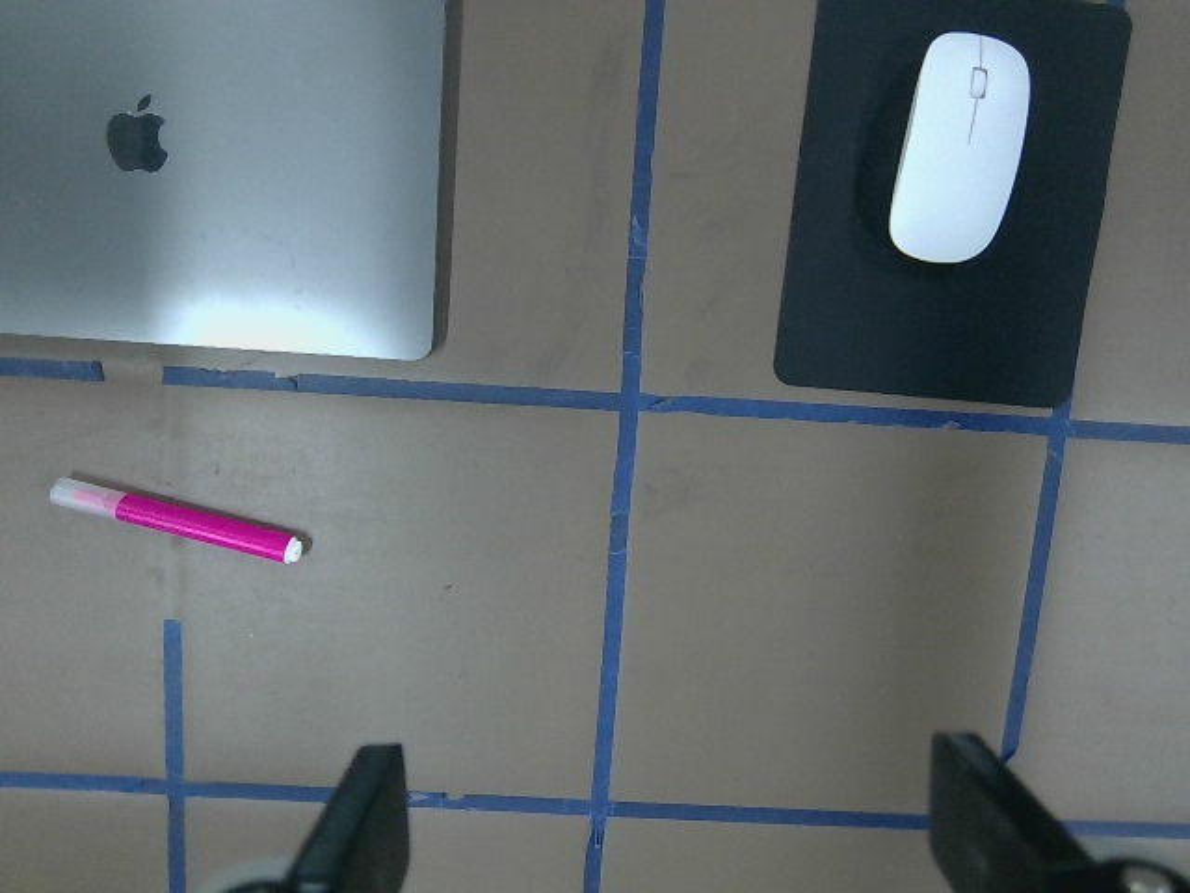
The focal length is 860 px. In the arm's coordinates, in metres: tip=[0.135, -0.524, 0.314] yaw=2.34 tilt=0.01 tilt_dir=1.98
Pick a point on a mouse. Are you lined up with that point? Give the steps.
Mouse: pixel (969, 116)
Going straight down, the gripper lands at: (616, 495)
Error right in the picture ~ 0.177 m
Error up in the picture ~ 0.192 m
Picture right, in the arm's axes = (cos(yaw), sin(yaw)) = (cos(2.34), sin(2.34)) = (-0.696, 0.718)
Picture up, in the arm's axes = (-sin(yaw), cos(yaw)) = (-0.718, -0.696)
Move = error right * picture right + error up * picture up = 0.177 * (-0.696, 0.718) + 0.192 * (-0.718, -0.696) = (-0.261, -0.007) m
Target = tip + move = (0.135, -0.524) + (-0.261, -0.007) = (-0.126, -0.531) m
Distance to move = sqrt((-0.261)**2 + (-0.007)**2) = 0.261 m
Lined up (within 0.02 m)? 0.261 >= 0.02, so no
